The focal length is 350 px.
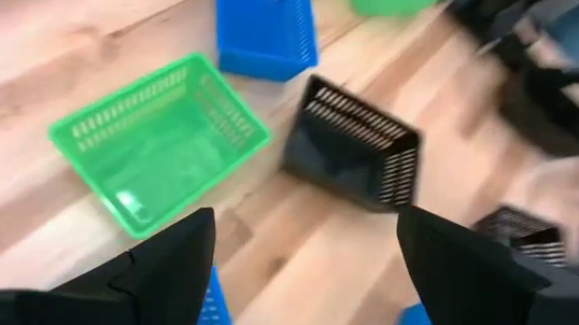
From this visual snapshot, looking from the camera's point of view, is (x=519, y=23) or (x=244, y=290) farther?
(x=519, y=23)

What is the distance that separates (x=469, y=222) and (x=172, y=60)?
0.438 m

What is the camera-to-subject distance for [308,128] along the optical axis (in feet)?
1.406

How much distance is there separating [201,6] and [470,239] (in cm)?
43.3

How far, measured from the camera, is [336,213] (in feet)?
1.324

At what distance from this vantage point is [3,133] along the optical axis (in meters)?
0.293

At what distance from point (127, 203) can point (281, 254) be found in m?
0.159

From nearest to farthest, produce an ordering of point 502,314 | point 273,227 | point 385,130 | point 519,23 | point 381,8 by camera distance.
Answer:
point 502,314 → point 273,227 → point 385,130 → point 381,8 → point 519,23

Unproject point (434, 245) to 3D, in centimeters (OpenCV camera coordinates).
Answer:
(3.5, 2.0, 8.7)

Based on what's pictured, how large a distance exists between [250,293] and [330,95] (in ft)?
0.757

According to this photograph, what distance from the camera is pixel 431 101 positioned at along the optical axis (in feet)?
1.780

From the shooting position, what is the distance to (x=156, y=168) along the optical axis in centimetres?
33.5

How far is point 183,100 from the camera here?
0.370 metres

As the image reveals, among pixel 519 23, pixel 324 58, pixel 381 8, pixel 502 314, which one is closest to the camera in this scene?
pixel 502 314

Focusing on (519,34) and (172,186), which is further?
(519,34)

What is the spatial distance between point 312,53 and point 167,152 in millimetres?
195

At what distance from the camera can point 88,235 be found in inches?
11.57

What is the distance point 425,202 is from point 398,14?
32.1 centimetres

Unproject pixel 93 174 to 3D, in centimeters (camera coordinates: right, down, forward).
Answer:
(-18.0, 1.1, 31.0)

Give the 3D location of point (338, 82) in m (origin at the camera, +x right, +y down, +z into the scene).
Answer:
(0.066, -0.109, 0.478)

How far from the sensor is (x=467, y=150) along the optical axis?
53.8 centimetres

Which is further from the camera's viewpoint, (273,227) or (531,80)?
(531,80)

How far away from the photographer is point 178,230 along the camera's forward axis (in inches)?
3.34
